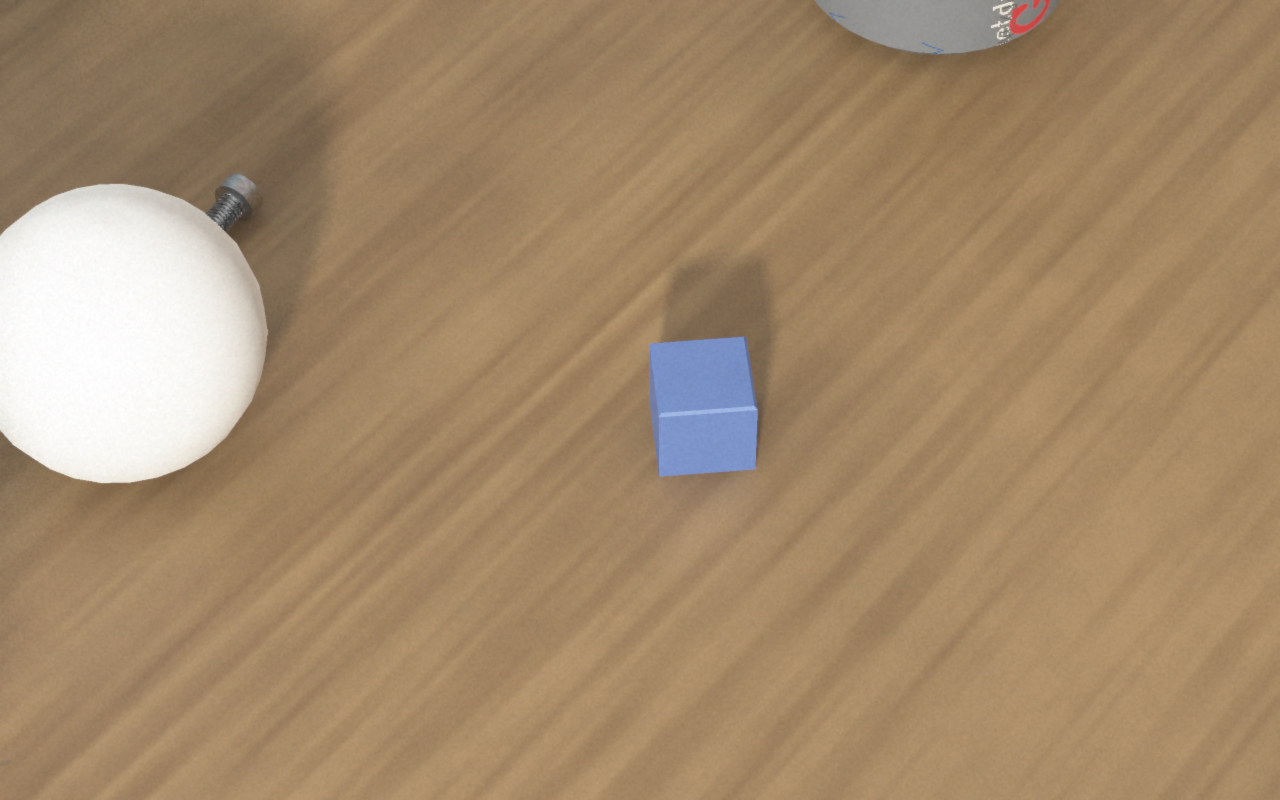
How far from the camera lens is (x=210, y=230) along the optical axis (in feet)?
1.86

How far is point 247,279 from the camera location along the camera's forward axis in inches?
22.37

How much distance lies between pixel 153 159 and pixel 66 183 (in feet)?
0.06

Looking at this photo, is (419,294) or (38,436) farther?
(419,294)

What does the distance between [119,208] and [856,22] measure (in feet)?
0.59

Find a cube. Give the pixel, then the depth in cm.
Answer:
(703,406), 57.4 cm

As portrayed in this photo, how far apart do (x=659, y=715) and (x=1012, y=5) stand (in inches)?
7.49

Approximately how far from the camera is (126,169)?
0.64 metres

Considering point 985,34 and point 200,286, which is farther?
point 985,34

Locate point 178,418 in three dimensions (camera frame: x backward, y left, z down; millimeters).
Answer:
(-556, 85, 3)

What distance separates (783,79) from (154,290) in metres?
0.17

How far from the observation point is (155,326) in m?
0.55

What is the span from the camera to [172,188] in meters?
0.64

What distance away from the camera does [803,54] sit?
2.184 ft

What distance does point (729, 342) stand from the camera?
585 mm

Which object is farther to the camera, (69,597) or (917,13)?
(917,13)

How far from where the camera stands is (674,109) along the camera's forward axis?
65.5 cm

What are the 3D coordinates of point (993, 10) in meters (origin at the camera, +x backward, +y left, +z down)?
(-0.650, -0.076, -0.084)
